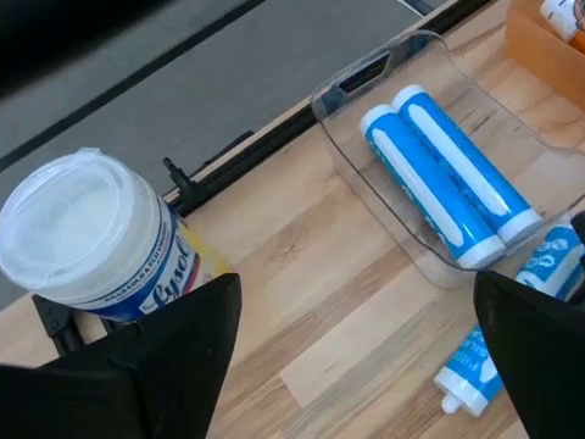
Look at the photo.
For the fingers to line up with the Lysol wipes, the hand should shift 16.0 centimeters to the left.
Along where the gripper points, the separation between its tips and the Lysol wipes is 13.8 centimeters.
